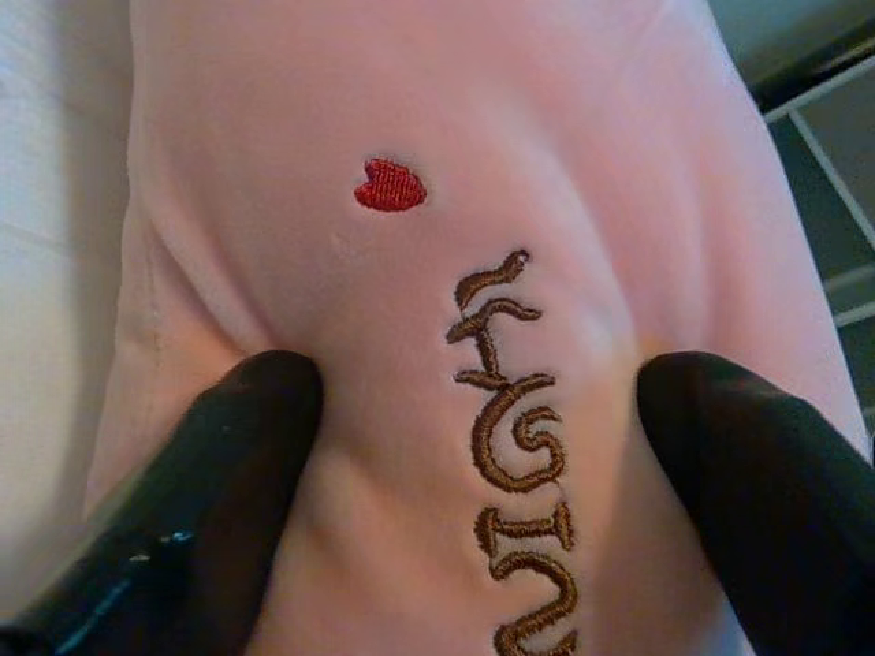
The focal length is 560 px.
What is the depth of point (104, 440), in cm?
9.5
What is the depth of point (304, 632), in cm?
7.6
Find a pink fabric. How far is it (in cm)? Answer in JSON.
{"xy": [588, 135], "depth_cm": 10.0}
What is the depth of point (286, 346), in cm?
9.4
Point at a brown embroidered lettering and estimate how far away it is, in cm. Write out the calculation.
Position in the image: (490, 525)
Edge pixels: (476, 534), (570, 525)
Size in the image = sqrt((570 - 476)^2 + (534 - 525)^2) = 94 px
Real size: about 1.4 cm
Depth = focal length * real size / size in the image = 560 * 1.4 / 94 = 8.3 cm
